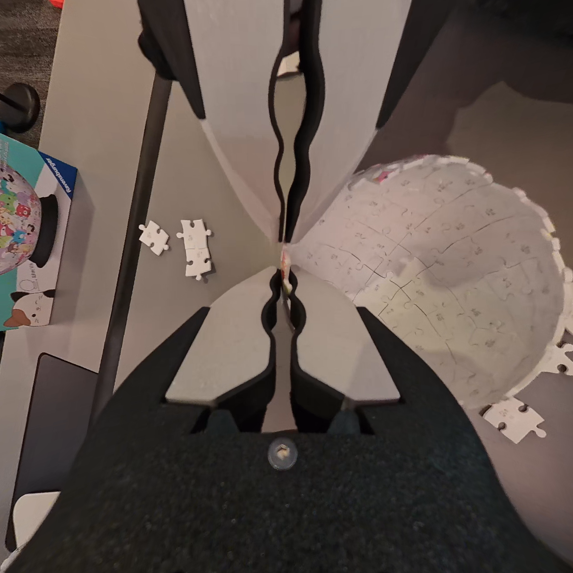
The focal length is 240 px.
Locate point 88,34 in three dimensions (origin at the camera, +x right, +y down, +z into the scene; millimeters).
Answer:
(-233, -297, 283)

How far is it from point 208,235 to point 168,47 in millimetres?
182

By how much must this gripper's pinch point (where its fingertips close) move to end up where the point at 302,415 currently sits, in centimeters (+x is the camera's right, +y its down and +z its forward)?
(1.5, 12.6, 7.3)

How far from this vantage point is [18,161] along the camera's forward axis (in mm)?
235

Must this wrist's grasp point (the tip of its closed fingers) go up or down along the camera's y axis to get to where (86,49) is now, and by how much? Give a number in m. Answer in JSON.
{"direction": "up", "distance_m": 0.269}

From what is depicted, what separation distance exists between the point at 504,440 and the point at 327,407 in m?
0.20

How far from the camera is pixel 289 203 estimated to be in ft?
0.35

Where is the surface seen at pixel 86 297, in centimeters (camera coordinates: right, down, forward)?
(-23.2, 1.3, 27.9)

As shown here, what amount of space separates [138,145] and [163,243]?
116 mm

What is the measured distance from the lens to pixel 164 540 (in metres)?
0.04

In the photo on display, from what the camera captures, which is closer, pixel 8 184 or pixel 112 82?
pixel 8 184

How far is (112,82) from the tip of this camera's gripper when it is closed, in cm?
32.4

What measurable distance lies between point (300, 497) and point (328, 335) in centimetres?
4.6

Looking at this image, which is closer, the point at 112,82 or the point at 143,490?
the point at 143,490

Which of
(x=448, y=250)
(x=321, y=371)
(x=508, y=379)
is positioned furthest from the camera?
(x=448, y=250)

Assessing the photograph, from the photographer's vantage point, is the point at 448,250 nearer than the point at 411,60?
No

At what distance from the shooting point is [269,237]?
0.375 ft

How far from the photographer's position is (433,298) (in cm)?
17.6

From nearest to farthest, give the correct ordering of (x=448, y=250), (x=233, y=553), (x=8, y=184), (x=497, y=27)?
(x=233, y=553) < (x=448, y=250) < (x=497, y=27) < (x=8, y=184)

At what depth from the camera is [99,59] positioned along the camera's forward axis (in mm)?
278

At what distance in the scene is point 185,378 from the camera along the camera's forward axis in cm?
6.8

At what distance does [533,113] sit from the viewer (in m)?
0.18

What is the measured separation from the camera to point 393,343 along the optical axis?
79 mm

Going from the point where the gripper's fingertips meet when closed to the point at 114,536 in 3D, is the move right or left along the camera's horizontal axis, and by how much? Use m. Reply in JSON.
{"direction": "left", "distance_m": 0.027}

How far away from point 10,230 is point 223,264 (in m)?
0.22

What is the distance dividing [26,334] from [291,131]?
395mm

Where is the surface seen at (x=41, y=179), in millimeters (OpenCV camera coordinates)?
(-260, -113, 255)
